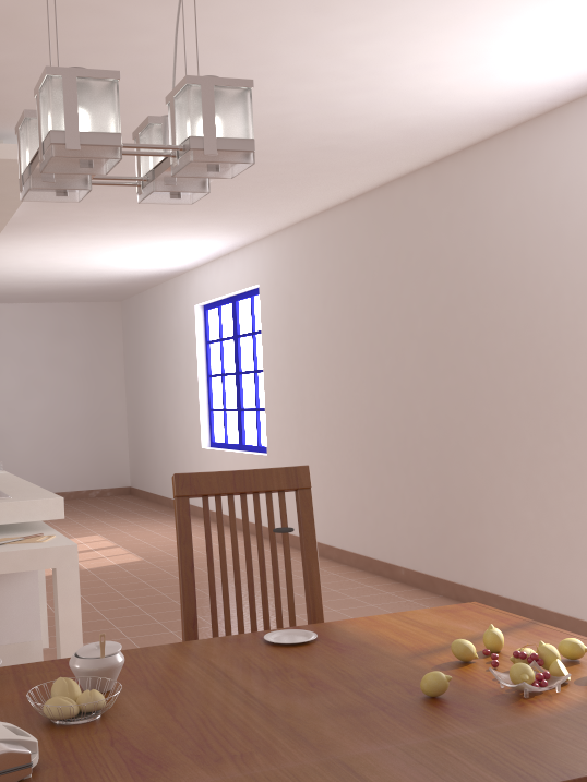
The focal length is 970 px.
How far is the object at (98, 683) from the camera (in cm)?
155.0
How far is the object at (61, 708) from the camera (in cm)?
152.9
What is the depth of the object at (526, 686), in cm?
156.6
